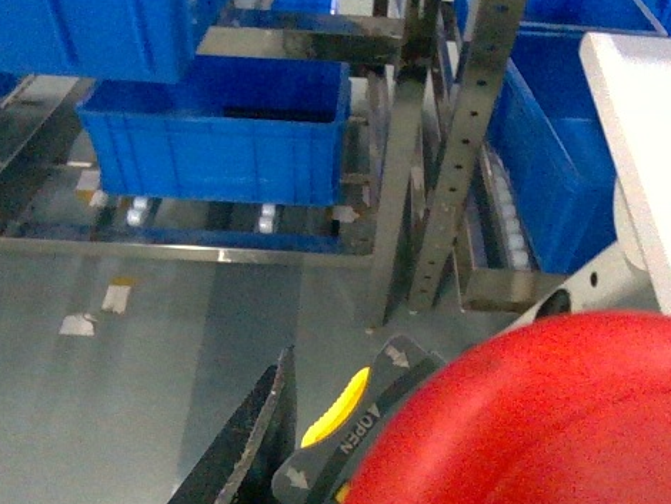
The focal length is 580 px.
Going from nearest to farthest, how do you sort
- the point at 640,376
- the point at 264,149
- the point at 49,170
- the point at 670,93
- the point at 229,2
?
the point at 640,376 → the point at 670,93 → the point at 229,2 → the point at 264,149 → the point at 49,170

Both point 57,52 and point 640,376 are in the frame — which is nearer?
point 640,376

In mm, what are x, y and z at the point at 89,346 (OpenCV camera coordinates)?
(-480, 186, 1157)

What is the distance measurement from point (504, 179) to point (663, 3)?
0.62 m

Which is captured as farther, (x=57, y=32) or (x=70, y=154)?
(x=70, y=154)

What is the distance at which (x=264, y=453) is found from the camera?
76mm

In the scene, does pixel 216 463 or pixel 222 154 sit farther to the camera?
pixel 222 154

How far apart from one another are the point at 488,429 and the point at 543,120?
82.1 cm

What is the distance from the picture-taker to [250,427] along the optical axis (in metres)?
0.08

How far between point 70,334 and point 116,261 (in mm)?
188

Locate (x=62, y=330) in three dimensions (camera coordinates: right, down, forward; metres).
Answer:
(-0.542, 0.158, 1.178)

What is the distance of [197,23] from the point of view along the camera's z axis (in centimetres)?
54.2

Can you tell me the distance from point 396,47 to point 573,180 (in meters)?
0.28

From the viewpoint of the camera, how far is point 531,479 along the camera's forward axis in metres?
0.07

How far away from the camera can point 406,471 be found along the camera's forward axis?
68 mm

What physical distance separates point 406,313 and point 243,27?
72.6 centimetres

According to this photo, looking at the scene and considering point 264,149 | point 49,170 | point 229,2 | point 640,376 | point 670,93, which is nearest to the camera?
point 640,376

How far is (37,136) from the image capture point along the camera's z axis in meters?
1.11

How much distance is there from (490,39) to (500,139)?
0.35m

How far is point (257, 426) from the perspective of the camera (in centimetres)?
8.0

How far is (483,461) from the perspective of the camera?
6.6cm

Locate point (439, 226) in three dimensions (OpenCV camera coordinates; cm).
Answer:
(17.3, -4.2, 95.3)

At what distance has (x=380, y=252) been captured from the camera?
37.33 inches
